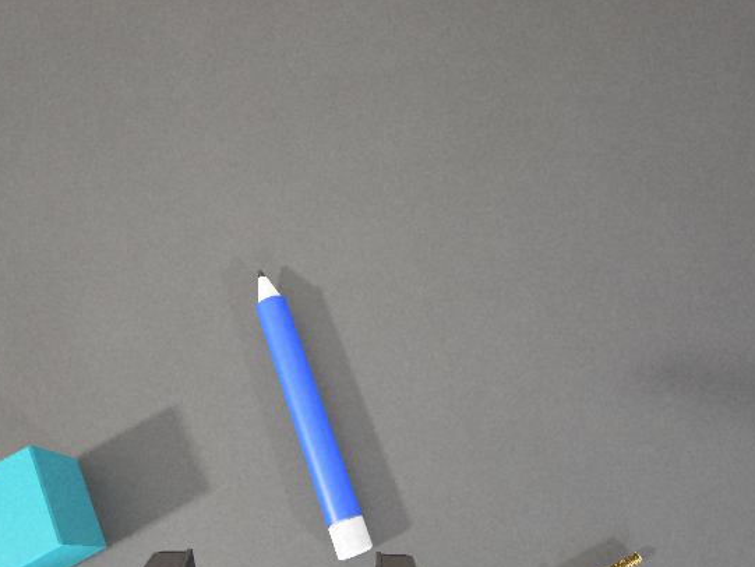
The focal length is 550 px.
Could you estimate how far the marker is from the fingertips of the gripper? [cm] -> 10.0
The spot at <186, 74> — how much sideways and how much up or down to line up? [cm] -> left 8.9, then up 9.8
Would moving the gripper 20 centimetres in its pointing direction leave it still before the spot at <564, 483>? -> no
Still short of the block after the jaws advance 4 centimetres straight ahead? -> yes
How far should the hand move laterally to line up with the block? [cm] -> left 10.5
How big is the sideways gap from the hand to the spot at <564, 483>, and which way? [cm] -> right 9.7
